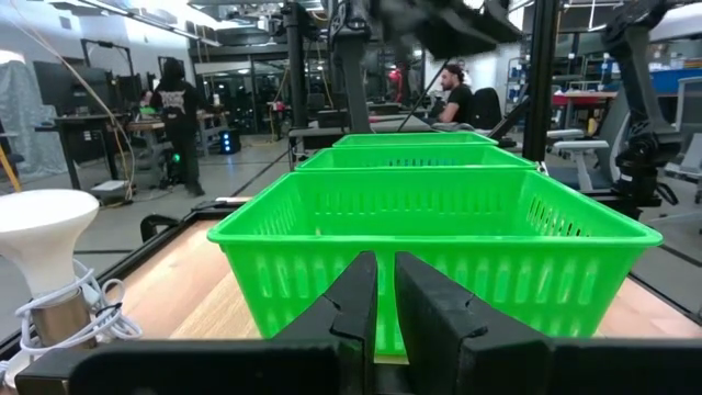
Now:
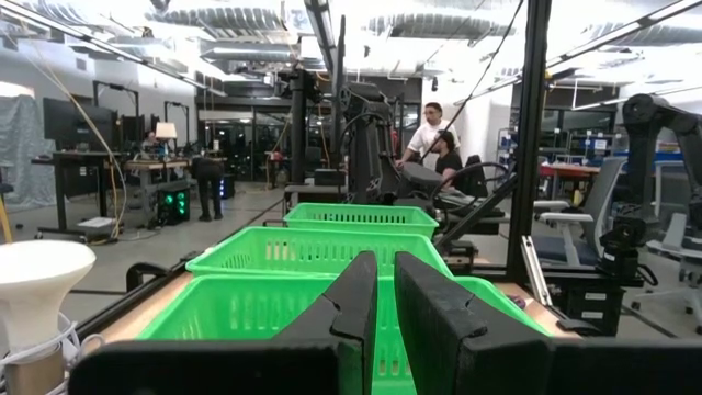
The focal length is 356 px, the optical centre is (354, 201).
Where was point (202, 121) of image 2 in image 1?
[199, 75]
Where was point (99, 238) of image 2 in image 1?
[114, 201]
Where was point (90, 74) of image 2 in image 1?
[77, 32]
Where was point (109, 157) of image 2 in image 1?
[110, 119]
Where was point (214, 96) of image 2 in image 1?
[208, 46]
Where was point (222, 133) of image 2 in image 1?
[221, 86]
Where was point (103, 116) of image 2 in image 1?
[98, 77]
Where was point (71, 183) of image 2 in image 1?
[78, 149]
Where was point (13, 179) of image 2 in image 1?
[22, 149]
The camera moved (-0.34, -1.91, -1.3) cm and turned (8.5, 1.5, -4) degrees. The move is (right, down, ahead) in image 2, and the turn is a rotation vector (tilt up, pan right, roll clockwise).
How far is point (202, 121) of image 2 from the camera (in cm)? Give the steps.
Match in image 1: (199, 75)
Lens distortion: small
With the camera's turn undone = (199, 75) rotated by (-8.5, -1.5, 4) degrees = (202, 120)
Disparity in y = 120 − 121 = -1 px, too small to triangulate
Depth by eye ≈ 501.4 cm
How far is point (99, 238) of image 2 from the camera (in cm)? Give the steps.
Match in image 1: (114, 201)
Lens distortion: small
With the camera's turn undone = (114, 201) rotated by (-8.5, -1.5, 4) degrees = (97, 237)
Disparity in x = 97 − 99 = -2 px, too small to triangulate
Depth by eye ≈ 340.8 cm
